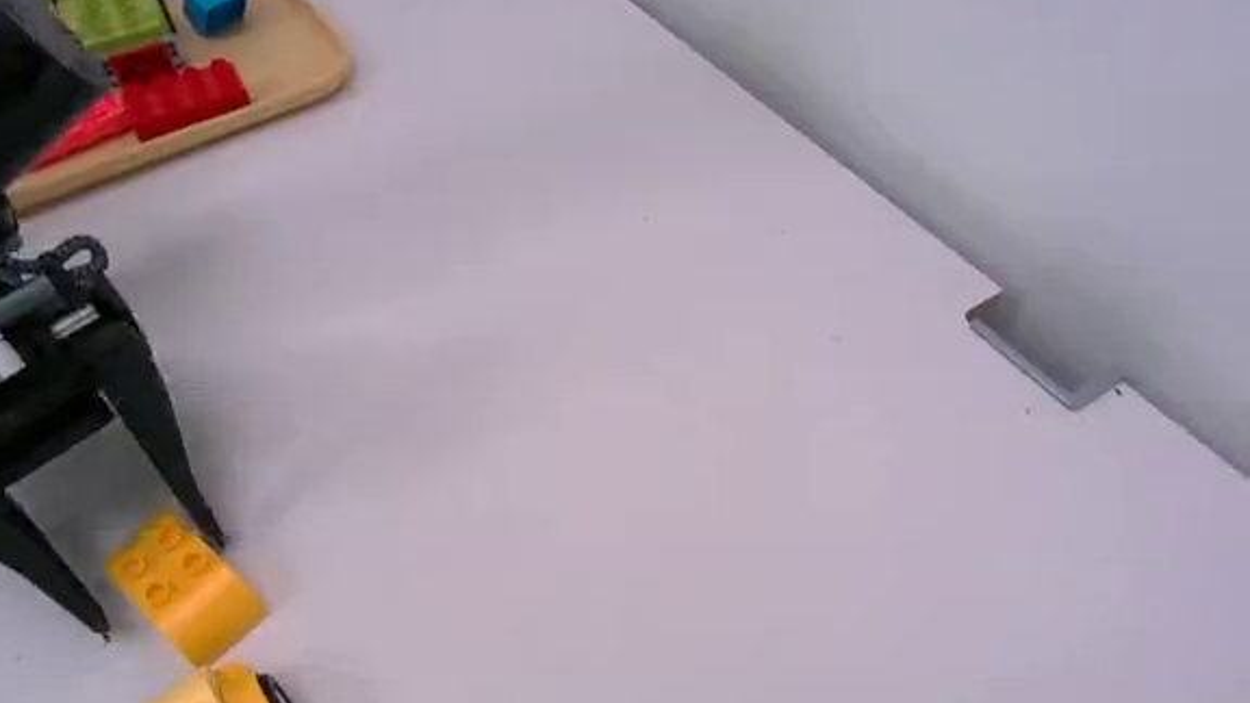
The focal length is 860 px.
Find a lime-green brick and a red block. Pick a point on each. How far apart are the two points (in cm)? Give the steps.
Lime-green brick: pixel (109, 5), depth ≈ 50.6 cm
Red block: pixel (181, 98), depth ≈ 45.9 cm
Gap across the image ≈ 10.1 cm
Depth gap = 50.6 − 45.9 = 4.7 cm
Total distance = √(gap across the image² + depth gap²) = √(10.1² + 4.7²) = 11.1 cm
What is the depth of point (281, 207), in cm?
44.3
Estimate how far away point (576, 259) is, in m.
0.42
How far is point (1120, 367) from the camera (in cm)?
38.8
